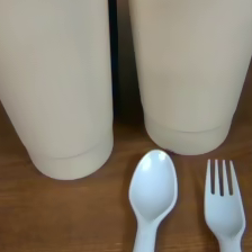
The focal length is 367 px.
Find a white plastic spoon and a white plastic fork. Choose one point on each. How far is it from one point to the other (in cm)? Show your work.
White plastic spoon: at (150, 199), depth ≈ 25.1 cm
White plastic fork: at (225, 211), depth ≈ 24.1 cm
Difference across the image ≈ 4.9 cm
Depth difference = 25.1 − 24.1 = 1.0 cm
Distance = √(difference across the image² + depth difference²) = √(4.9² + 1.0²) = 5.0 cm
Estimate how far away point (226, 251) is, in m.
0.218
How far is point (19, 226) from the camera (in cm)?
25.3
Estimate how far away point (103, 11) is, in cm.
20.2
